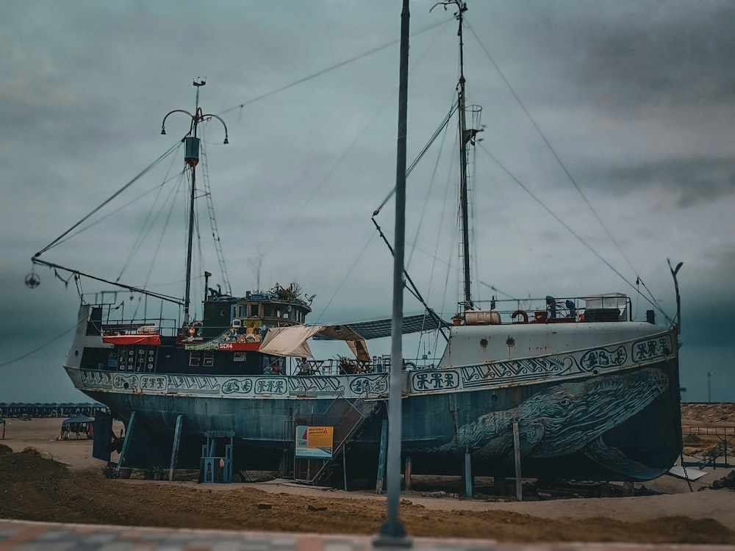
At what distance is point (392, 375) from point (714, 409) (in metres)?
76.0

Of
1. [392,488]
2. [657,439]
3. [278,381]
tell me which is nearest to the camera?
[392,488]

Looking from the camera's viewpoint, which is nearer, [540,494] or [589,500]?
[589,500]

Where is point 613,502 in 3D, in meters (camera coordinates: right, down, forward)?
(7.22, 6.66, 19.05)

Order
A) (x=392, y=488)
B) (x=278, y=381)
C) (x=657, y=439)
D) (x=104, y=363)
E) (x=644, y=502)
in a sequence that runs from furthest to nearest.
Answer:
(x=104, y=363)
(x=278, y=381)
(x=657, y=439)
(x=644, y=502)
(x=392, y=488)

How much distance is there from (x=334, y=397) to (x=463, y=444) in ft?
18.2

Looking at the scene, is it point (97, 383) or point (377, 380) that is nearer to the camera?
point (377, 380)

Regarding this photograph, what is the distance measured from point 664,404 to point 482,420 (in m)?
6.35

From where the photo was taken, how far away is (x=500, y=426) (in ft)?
76.9

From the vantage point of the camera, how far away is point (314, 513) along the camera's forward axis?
15727mm

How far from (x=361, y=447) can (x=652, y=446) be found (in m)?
10.7

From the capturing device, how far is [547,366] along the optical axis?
23.0m

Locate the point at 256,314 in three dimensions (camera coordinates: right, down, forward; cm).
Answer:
(-526, 182, 3064)

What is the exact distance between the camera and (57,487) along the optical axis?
1933cm

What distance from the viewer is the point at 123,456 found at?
94.8 ft

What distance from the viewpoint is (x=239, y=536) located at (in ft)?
34.0

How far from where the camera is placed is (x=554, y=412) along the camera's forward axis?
22.9 m

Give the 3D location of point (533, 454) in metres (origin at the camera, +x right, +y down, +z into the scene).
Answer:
(6.03, 6.48, 23.48)

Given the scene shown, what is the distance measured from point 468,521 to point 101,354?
77.3 feet

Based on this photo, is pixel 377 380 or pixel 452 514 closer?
pixel 452 514

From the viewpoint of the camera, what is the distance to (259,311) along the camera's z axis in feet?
100

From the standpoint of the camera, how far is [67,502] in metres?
16.8

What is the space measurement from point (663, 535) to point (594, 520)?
10.6 feet
